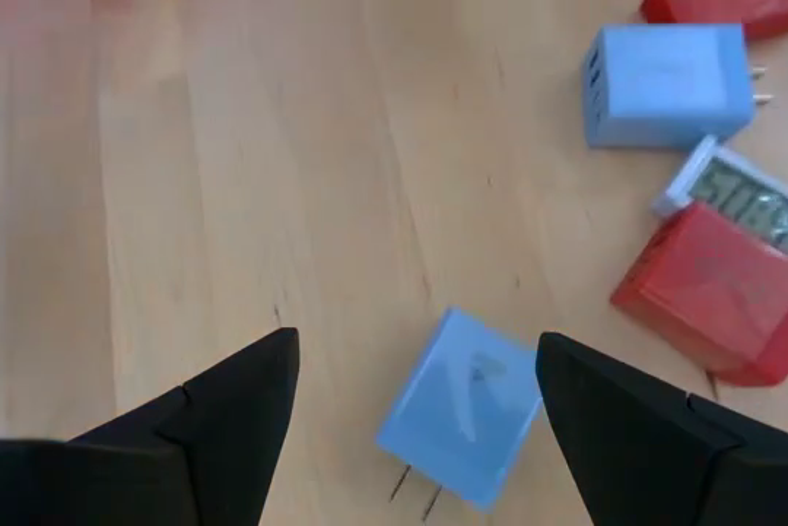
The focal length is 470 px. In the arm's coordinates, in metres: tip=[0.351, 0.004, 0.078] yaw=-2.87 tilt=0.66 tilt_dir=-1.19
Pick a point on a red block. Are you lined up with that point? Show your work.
Red block: at (728, 298)
Where the gripper would land, going straight down: (416, 374)
Offset right in the picture: about 0.112 m
Offset up in the picture: about 0.025 m
Picture right, in the arm's axes = (cos(yaw), sin(yaw)) = (cos(-2.87), sin(-2.87)) = (-0.963, -0.268)
Picture up, in the arm's axes = (-sin(yaw), cos(yaw)) = (0.268, -0.963)
Move = offset right * picture right + offset up * picture up = 0.112 * (-0.963, -0.268) + 0.025 * (0.268, -0.963) = (-0.101, -0.054) m
Goal = tip + move = (0.351, 0.004) + (-0.101, -0.054) = (0.250, -0.050) m
Length of the move = sqrt((-0.101)^2 + (-0.054)^2) = 0.115 m
Lined up (within 0.02 m)? 0.115 >= 0.02, so no
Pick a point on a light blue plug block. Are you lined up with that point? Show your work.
Light blue plug block: at (466, 408)
Where the gripper would land, going straight down: (416, 374)
Offset right in the picture: about 0.016 m
Offset up in the picture: about -0.012 m
Picture right, in the arm's axes = (cos(yaw), sin(yaw)) = (cos(-2.87), sin(-2.87)) = (-0.963, -0.268)
Picture up, in the arm's axes = (-sin(yaw), cos(yaw)) = (0.268, -0.963)
Move = offset right * picture right + offset up * picture up = 0.016 * (-0.963, -0.268) + (-0.012) * (0.268, -0.963) = (-0.019, 0.007) m
Goal = tip + move = (0.351, 0.004) + (-0.019, 0.007) = (0.332, 0.011) m
Length of the move = sqrt((-0.019)^2 + 0.007^2) = 0.02025 m
Lined up (within 0.02 m)? 0.02025 >= 0.02, so no
